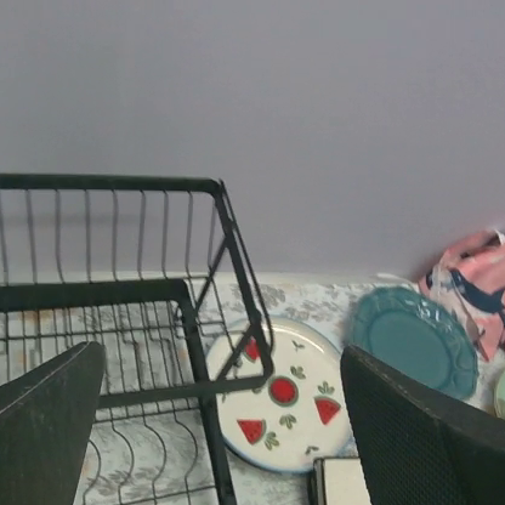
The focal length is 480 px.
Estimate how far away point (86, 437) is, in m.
0.133
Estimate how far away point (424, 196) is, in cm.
65.0
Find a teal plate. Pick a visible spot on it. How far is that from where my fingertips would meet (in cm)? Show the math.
Where the fingertips would meet: pixel (217, 353), depth: about 14.9 cm
Teal plate: pixel (399, 327), depth: about 71.7 cm
Ahead = object depth - fingertip depth = 71.7 - 14.9 = 56.8 cm
Right of the fingertips: about 27.0 cm
Down from the fingertips: about 2.9 cm
Distance = sqrt(ahead^2 + right^2 + down^2) = sqrt(56.8^2 + 27.0^2 + 2.9^2) = 63.0 cm
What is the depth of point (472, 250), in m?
0.768
